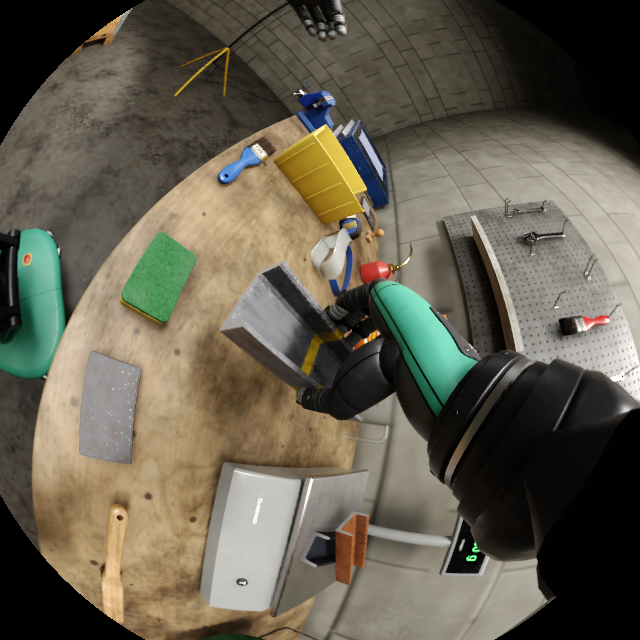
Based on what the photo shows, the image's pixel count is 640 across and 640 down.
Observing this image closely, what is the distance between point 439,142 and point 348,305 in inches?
87.95

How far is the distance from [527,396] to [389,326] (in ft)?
0.231

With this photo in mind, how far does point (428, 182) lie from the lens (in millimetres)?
1069

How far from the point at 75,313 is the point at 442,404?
310 mm

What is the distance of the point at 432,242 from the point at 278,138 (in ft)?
2.377

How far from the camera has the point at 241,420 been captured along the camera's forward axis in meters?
0.295

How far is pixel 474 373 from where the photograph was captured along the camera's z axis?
0.197ft

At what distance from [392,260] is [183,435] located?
937 mm

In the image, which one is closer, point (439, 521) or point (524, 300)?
point (439, 521)

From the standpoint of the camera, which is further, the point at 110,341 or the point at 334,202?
the point at 334,202

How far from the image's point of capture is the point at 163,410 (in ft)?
0.665

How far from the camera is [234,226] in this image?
328 mm

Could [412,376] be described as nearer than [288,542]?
Yes

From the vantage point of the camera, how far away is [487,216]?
682 millimetres

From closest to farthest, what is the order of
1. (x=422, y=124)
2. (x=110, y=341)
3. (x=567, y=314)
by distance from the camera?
(x=110, y=341)
(x=567, y=314)
(x=422, y=124)

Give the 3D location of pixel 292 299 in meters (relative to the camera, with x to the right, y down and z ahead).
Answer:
(-0.022, -0.017, 0.176)

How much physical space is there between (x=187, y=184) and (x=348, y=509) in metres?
0.640

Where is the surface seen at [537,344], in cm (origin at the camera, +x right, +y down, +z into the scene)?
(59.8, 6.7, 39.0)

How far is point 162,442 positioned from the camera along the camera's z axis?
7.48 inches

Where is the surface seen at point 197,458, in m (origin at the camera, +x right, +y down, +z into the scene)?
(-0.165, 0.186, 0.222)

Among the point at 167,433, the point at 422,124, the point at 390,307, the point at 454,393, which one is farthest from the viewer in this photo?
the point at 422,124

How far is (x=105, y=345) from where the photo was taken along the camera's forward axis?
157mm

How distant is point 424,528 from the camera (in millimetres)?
334
